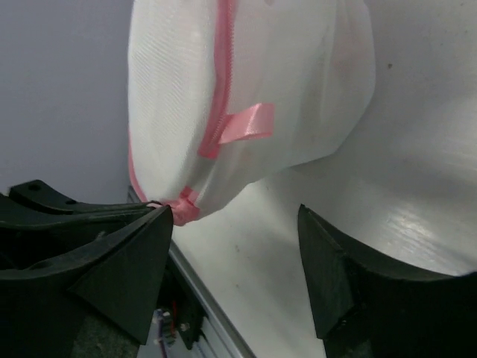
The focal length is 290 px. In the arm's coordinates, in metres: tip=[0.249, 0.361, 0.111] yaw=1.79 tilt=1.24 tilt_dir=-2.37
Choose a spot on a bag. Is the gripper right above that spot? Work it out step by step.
Bag: pixel (249, 89)
Spot straight below the gripper: (353, 209)
Error right in the image ≈ 0.029 m (measured parallel to the ground, though from here the point appears left of the landing spot)
Error up in the image ≈ 0.053 m
Image right, in the arm's axes = (cos(yaw), sin(yaw)) = (cos(1.79), sin(1.79)) = (-0.217, 0.976)
Image up, in the arm's axes = (-sin(yaw), cos(yaw)) = (-0.976, -0.217)
Move = error right × image right + error up × image up = 0.029 × (-0.217, 0.976) + 0.053 × (-0.976, -0.217) = (-0.058, 0.017) m
Goal = tip + move = (0.249, 0.361) + (-0.058, 0.017) = (0.191, 0.378) m
Distance to move = √((-0.058)² + 0.017²) = 0.060 m
Lined up (within 0.02 m)? 0.060 ≥ 0.02, so no
